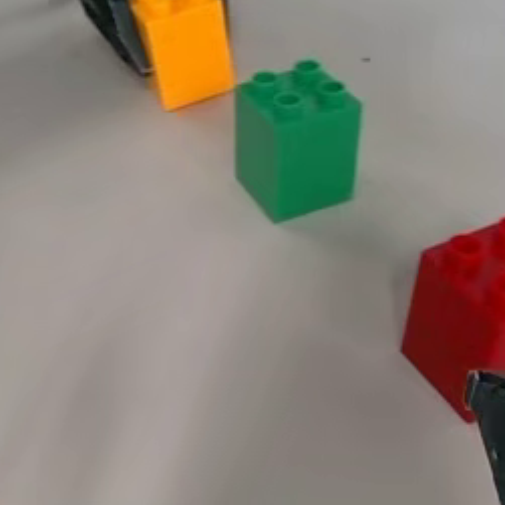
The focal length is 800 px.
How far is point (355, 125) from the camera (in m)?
0.257
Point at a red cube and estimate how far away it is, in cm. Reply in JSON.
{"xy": [501, 298], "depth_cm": 18.5}
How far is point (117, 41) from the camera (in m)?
0.329
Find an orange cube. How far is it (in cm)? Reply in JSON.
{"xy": [180, 17], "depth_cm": 30.5}
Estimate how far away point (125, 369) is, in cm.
23.2
